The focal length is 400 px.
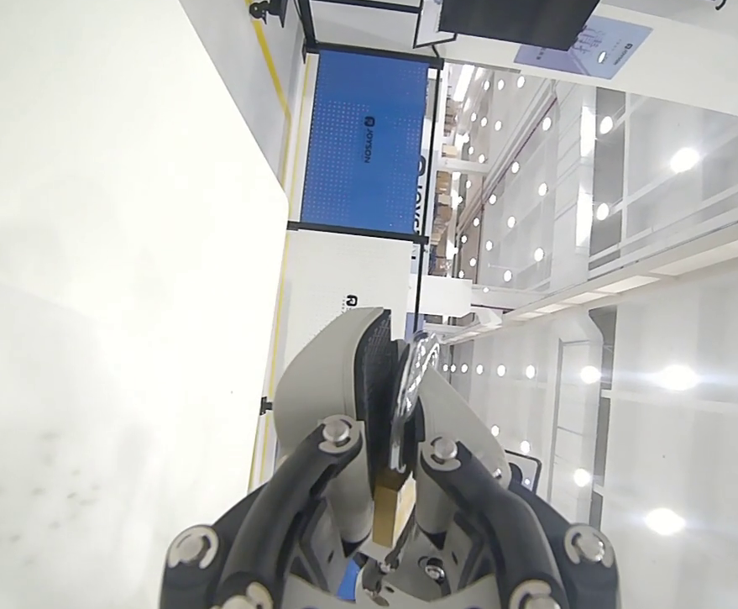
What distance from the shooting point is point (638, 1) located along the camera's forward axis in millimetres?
2578

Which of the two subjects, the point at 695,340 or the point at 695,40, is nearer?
the point at 695,40

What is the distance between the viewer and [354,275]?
127.35 inches

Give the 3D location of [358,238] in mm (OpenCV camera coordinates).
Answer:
(-81, -511, 3257)

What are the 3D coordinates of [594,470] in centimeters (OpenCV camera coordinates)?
(484.0, 354.8, 787.5)

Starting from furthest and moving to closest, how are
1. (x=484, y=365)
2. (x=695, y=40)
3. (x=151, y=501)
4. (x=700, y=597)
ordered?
(x=484, y=365) → (x=700, y=597) → (x=695, y=40) → (x=151, y=501)

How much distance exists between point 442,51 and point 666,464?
24.675 ft

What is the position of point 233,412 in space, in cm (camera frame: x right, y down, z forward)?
(-18.7, 14.8, 55.3)

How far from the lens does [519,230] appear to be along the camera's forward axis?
970.1cm

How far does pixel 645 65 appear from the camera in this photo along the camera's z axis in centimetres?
301.1

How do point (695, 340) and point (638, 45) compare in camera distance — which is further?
point (695, 340)

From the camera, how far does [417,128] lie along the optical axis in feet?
10.790

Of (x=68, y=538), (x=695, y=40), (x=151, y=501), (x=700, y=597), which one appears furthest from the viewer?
(x=700, y=597)

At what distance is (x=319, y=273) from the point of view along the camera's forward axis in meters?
3.248

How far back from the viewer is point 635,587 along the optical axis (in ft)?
21.215

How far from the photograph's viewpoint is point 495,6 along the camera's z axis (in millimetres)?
2265

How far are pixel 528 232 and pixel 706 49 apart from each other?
6895 mm

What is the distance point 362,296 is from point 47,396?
300.0 centimetres

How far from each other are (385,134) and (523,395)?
8.131 meters

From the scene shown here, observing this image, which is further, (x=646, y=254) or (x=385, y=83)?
(x=646, y=254)

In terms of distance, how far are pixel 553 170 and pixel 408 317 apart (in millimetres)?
7458

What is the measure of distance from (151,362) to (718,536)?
844.2cm

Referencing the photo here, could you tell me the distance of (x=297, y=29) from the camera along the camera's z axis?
3.017 meters
